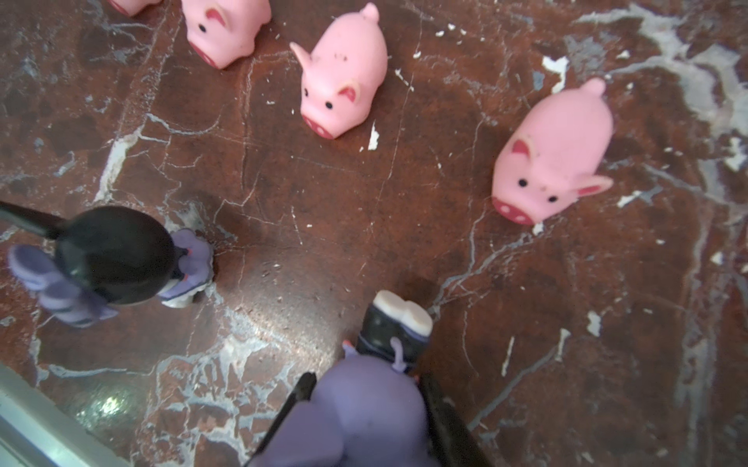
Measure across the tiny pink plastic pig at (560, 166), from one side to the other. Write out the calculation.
Physical span ≈ 3.5 cm
Edge pixels: (532, 109), (577, 200)
Span in pixels = √((577 - 532)² + (200 - 109)²) = 102 px
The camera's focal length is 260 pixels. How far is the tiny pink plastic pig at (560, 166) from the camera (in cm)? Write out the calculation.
Depth = focal length · physical span / span in pixels = 260 · 3.5 / 102 = 8.9 cm
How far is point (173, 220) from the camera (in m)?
0.135
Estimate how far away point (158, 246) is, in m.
0.099
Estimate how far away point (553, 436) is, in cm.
10.3
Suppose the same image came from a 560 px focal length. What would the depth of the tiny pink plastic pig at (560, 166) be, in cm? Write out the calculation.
Depth = focal length · physical span / span in pixels = 560 · 3.5 / 102 = 19.2 cm
